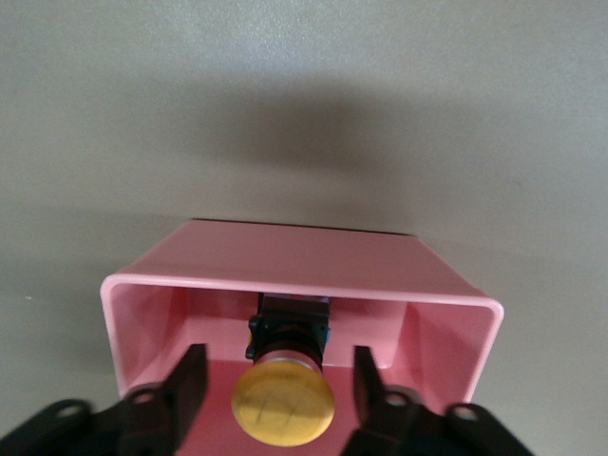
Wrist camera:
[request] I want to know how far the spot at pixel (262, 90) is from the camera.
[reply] The depth is 0.167 m.
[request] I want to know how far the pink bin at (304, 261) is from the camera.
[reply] The depth is 0.151 m.
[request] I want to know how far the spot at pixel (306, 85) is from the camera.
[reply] The depth is 0.167 m.
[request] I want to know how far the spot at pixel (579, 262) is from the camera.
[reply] The depth is 0.208 m.
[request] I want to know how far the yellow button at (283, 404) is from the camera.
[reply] The depth is 0.132 m.
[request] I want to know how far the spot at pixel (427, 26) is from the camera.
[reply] The depth is 0.159 m.
